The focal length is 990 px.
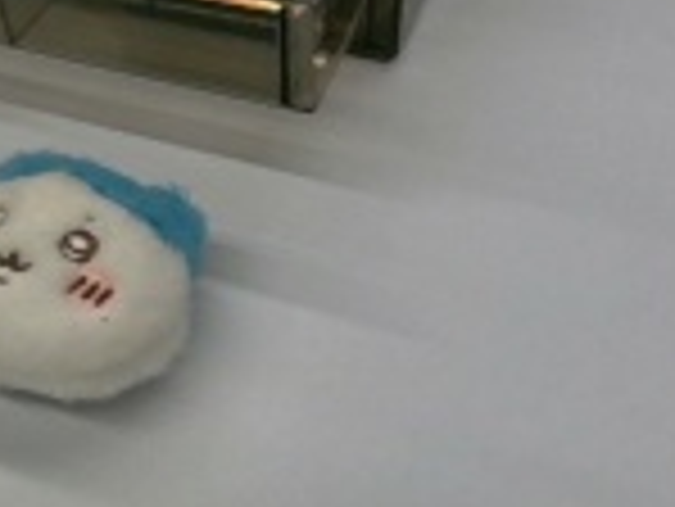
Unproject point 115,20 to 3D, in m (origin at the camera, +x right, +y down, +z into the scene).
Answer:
(-0.051, -0.054, 0.220)

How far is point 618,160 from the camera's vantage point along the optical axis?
267 mm

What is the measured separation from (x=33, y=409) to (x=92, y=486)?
0.023 m

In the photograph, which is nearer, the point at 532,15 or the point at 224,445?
the point at 224,445

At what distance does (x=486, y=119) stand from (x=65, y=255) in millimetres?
133

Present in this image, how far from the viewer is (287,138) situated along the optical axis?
268 millimetres

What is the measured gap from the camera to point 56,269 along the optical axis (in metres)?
0.187

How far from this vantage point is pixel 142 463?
19.8cm

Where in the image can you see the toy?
(43,273)

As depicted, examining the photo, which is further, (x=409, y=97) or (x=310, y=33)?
(x=409, y=97)

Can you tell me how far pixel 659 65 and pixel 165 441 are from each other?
0.605 ft

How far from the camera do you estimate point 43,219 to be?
0.630 feet

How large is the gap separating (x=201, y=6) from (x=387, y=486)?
4.23 inches

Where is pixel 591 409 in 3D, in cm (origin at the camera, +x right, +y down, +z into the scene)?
(5.2, 3.3, 21.3)

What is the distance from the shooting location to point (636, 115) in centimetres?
27.9

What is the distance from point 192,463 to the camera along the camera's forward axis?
19.9cm

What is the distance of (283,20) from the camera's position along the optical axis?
0.204 meters

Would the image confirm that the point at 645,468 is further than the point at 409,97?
No
